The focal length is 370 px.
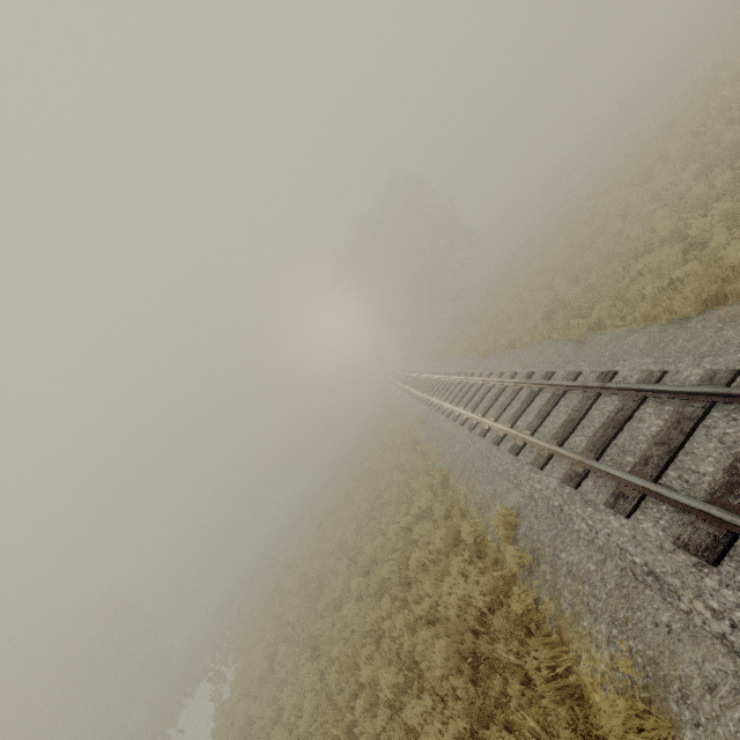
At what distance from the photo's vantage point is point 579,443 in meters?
6.91

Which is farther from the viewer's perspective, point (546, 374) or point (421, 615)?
point (546, 374)

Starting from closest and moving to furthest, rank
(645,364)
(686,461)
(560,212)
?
1. (686,461)
2. (645,364)
3. (560,212)

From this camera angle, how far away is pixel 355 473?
28.3m

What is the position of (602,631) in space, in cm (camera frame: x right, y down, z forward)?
(278, 313, 442)

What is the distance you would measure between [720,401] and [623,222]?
13.1m

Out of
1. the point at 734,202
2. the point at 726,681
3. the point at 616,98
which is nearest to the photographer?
the point at 726,681

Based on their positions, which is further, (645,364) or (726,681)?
(645,364)

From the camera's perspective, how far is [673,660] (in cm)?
361

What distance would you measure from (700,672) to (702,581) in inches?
31.2

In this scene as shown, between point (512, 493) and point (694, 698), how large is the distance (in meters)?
4.72

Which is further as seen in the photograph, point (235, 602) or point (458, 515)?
point (235, 602)

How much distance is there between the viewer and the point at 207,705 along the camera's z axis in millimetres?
22406

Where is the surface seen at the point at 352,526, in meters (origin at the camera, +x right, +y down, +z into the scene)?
(-0.88, 7.71, 18.22)

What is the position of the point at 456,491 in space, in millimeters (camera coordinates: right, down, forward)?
(2623, 3714, 11266)

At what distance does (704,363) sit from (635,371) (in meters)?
1.33

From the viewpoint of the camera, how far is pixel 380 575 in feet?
36.6

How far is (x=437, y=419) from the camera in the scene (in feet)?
57.5

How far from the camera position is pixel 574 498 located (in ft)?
19.9
